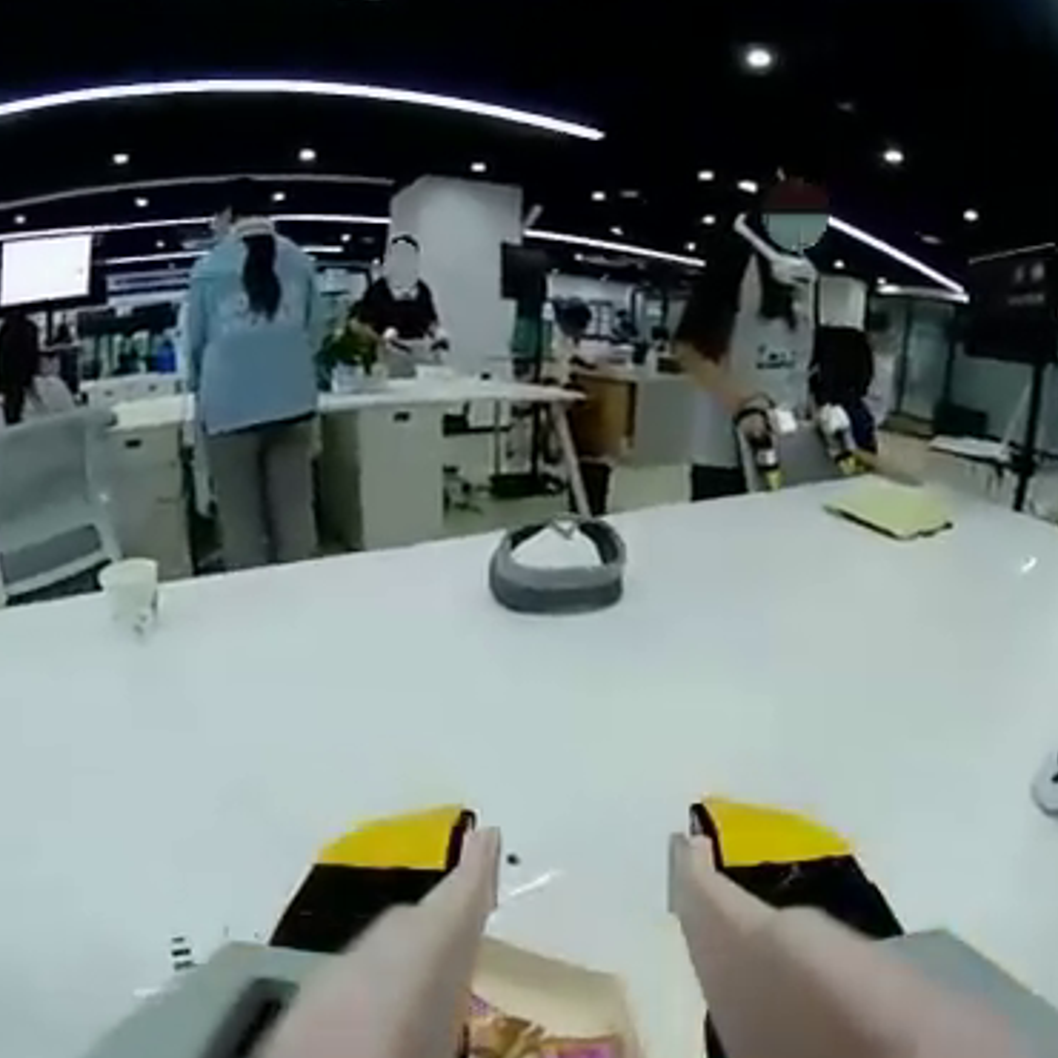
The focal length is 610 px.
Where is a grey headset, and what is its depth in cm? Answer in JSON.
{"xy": [559, 570], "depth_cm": 71.7}
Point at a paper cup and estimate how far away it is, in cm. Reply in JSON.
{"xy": [130, 590], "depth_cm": 53.6}
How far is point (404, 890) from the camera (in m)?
0.075
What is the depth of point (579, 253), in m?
5.601
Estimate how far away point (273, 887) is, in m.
0.304
